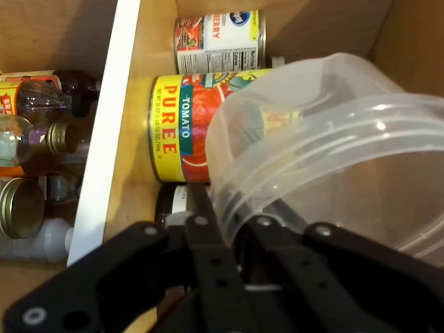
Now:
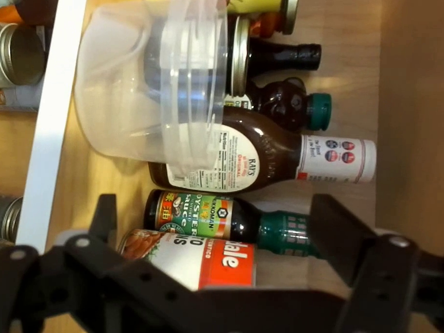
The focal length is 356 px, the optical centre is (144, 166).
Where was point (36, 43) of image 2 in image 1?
[37, 196]
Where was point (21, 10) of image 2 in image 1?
[25, 166]
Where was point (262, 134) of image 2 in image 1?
hidden
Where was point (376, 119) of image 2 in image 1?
hidden
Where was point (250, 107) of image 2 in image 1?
hidden
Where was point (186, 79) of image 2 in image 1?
hidden
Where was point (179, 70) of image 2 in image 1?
hidden
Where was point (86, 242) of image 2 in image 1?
on the gripper
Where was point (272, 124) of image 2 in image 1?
hidden
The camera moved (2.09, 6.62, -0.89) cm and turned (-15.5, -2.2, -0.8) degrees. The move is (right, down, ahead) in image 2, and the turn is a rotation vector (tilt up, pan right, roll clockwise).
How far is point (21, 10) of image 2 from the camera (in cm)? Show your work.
Match in image 1: (25, 166)
Lens distortion: small
With the camera's turn undone = (25, 166) rotated by (15.5, 2.2, 0.8) degrees = (37, 66)
Disparity in y = 66 - 10 = 56 px
Pixels from centre = 66 - 166 = -100 px
Depth = (focal length * move down - pixels from centre * move ahead) / disparity = (356 * 6.62 - (-100) * (-0.89)) / 56 = (2356.72 - 89) / 56 = 2267.72 / 56 = 40.5 cm
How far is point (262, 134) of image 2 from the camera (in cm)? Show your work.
Match in image 1: hidden, so can't triangulate
Estimated depth ~ 31.8 cm
